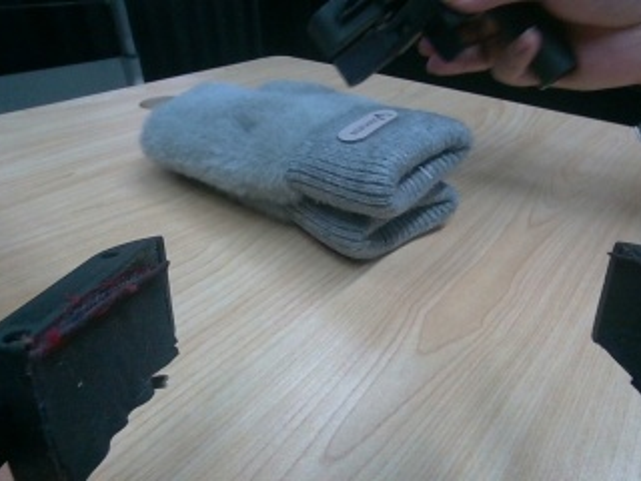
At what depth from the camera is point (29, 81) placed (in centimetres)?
145.2

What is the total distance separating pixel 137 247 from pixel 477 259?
0.19m

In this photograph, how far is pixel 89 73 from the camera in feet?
5.12

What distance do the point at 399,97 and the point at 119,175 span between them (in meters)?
0.31

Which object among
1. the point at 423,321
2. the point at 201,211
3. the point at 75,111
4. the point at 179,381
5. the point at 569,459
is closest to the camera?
the point at 569,459

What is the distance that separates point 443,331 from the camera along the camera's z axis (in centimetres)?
18.6

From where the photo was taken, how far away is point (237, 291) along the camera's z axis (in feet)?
0.70

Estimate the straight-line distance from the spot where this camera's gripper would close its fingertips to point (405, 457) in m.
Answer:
0.07

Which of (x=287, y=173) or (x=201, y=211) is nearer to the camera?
(x=287, y=173)

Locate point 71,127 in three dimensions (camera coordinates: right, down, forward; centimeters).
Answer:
(-23.0, -10.5, 41.3)

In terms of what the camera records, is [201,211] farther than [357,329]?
Yes

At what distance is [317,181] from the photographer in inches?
8.49

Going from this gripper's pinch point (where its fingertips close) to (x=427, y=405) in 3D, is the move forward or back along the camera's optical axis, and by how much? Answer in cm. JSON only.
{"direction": "forward", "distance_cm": 4.3}

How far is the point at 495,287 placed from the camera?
210mm

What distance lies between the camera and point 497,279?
0.704 feet

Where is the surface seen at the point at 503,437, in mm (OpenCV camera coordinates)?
(63, 67, 144)

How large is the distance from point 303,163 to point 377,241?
0.06 m

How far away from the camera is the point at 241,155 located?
0.832 feet

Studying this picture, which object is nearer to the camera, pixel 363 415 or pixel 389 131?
pixel 363 415

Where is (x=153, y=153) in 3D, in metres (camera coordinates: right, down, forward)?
(-0.110, -0.058, 0.294)

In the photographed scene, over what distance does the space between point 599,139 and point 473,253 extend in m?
0.24

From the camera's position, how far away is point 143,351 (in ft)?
0.26

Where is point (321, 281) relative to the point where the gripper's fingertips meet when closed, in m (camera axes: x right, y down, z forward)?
(-0.015, 0.013, 0.105)

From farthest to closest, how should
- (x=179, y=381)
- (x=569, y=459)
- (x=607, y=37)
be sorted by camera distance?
(x=607, y=37) > (x=179, y=381) > (x=569, y=459)

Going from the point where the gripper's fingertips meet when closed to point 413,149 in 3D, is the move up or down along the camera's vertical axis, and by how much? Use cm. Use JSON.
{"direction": "up", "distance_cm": 5.1}

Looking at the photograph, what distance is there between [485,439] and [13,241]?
0.26 metres

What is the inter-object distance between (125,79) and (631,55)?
1.77 meters
